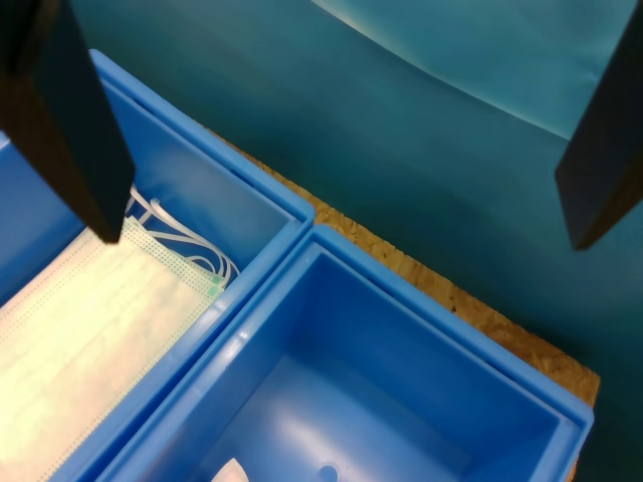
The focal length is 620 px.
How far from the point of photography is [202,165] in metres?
0.319

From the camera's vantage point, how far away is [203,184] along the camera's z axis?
33.6cm

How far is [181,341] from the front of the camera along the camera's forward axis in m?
0.266

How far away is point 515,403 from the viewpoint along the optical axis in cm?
28.5

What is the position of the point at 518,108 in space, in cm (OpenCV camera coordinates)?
(11.6, -7.8, 37.3)

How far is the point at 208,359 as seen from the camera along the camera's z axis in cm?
26.6

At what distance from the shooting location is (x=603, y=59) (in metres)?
0.320

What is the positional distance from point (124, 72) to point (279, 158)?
8.98 inches

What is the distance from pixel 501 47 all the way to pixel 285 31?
0.496 feet

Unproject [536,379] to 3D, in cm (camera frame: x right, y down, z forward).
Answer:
(9.2, 6.1, 27.1)

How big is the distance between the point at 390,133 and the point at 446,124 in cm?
4.7

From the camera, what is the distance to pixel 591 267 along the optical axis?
43.4cm

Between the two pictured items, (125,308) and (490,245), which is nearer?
(125,308)

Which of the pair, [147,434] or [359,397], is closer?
[147,434]

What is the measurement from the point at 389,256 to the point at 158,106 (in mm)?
237

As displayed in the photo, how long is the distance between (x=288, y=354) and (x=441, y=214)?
6.59 inches

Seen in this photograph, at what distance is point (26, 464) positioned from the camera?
32.8 cm

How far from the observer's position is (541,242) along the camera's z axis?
444 millimetres

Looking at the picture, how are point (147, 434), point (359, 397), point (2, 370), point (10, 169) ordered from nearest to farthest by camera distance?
point (147, 434)
point (10, 169)
point (2, 370)
point (359, 397)

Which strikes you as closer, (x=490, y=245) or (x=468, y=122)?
(x=468, y=122)

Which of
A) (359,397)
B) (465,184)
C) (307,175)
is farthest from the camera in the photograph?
(307,175)

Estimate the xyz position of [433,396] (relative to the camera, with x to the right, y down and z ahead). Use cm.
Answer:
(5.9, 8.5, 33.9)

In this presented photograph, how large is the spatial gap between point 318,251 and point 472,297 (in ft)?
0.755
